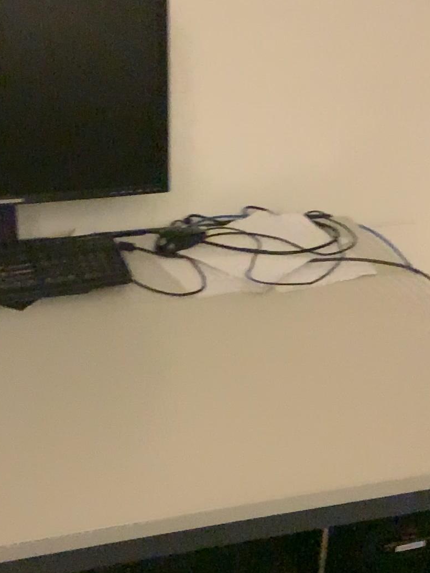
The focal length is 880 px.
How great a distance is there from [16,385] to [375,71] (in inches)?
41.8

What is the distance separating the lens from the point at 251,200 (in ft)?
6.24

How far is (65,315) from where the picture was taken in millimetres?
1430

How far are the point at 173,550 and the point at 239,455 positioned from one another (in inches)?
5.9

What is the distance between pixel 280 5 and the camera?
1728 mm

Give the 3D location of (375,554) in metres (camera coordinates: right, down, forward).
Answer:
(0.31, 0.52, 1.75)

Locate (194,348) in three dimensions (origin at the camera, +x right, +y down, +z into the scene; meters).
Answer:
(-0.03, 0.10, 1.35)

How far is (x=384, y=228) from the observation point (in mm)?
2049

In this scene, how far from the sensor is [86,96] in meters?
1.43

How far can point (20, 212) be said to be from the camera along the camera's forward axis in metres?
1.75

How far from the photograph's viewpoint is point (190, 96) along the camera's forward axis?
1.76m

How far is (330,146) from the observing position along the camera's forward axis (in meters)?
1.91

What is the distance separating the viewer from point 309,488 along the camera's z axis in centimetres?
108

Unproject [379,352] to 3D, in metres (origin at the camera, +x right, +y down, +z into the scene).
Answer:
(0.25, 0.10, 1.37)

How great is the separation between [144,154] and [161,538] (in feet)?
2.31
